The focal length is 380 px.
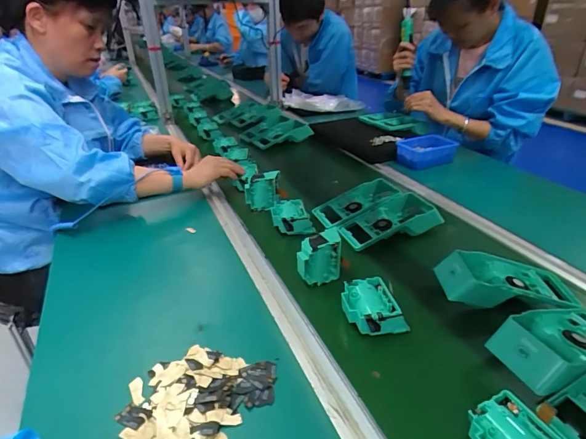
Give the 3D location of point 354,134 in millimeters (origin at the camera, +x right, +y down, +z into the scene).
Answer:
(199, -274, 1215)

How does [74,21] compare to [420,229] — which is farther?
[74,21]

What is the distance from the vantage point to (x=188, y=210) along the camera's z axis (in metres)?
0.808

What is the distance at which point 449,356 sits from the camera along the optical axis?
0.475 meters

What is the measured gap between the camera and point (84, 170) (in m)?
0.700

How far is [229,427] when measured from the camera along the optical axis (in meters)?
0.391

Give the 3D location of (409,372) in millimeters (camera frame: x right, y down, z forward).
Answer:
(136, 180, 444)

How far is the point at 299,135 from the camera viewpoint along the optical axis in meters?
1.242

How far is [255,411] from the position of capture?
1.338ft

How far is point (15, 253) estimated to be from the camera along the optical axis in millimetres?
828

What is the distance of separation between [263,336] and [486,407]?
26.3 centimetres

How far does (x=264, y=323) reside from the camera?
515 mm

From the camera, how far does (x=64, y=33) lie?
31.05 inches

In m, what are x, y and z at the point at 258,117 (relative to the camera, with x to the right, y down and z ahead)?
(-0.125, -0.373, 1.387)

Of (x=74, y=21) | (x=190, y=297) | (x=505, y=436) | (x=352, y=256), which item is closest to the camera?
(x=505, y=436)

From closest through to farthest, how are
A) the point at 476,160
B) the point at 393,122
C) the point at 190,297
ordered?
the point at 190,297 < the point at 476,160 < the point at 393,122

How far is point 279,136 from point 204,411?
0.927 meters

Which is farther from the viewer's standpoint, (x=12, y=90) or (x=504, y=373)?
(x=12, y=90)

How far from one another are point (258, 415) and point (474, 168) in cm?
99.9

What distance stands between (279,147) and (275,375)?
84.0 centimetres

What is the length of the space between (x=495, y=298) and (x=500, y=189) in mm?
614

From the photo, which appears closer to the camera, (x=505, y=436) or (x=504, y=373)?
(x=505, y=436)

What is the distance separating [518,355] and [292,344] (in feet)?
0.853
